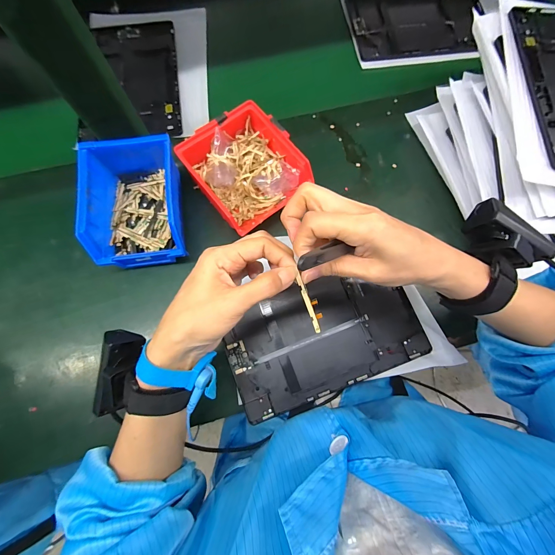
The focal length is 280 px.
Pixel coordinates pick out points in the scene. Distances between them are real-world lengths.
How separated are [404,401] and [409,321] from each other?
9.5 centimetres

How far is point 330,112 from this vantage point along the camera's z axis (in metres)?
0.427

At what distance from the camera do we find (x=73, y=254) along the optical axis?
14.68 inches

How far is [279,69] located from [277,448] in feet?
1.821

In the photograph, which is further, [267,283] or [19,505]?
[19,505]

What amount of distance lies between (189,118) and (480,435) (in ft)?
1.696

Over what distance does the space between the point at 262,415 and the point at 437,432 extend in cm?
18.0

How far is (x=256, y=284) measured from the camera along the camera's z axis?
0.207 metres

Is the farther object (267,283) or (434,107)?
(434,107)

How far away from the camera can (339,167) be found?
0.406 meters

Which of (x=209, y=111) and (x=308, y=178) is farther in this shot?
(x=209, y=111)

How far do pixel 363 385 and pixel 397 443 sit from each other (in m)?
0.197

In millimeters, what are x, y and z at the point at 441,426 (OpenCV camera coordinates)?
(142, 129, 239)

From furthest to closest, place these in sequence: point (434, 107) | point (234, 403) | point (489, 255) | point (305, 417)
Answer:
point (434, 107) → point (234, 403) → point (305, 417) → point (489, 255)

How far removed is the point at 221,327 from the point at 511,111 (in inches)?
16.42

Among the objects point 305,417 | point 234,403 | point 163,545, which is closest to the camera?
point 163,545

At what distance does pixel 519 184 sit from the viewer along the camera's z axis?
32.4cm

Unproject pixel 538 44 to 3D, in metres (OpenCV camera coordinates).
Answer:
(0.325, -0.290, 0.343)

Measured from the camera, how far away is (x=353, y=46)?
18.52 inches

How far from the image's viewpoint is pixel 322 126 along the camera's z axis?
41.8cm

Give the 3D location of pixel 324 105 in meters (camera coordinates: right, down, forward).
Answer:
(0.076, -0.280, 0.449)

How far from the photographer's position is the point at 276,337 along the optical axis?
0.345 meters

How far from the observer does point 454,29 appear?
1.578ft
